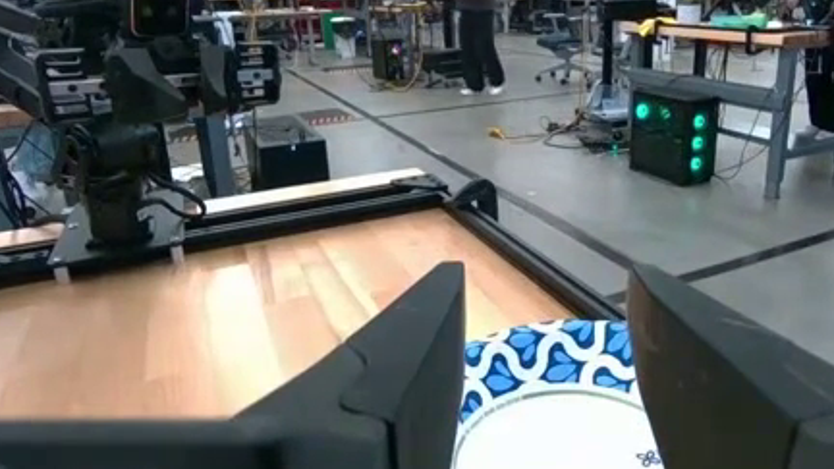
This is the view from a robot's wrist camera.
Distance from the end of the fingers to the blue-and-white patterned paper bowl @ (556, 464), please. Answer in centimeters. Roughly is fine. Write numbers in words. twenty-seven centimetres
